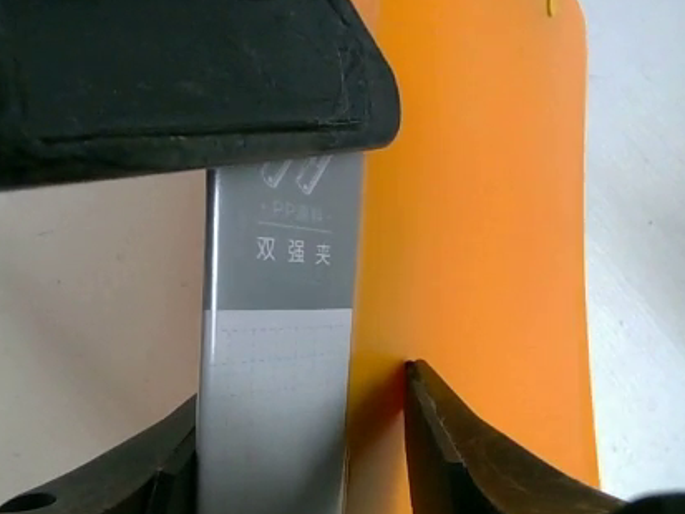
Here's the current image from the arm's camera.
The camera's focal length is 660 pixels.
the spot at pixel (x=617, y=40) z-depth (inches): 13.6
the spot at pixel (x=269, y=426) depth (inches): 4.1
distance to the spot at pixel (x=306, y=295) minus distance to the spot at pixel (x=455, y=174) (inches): -2.3
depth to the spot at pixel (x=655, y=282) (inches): 12.7
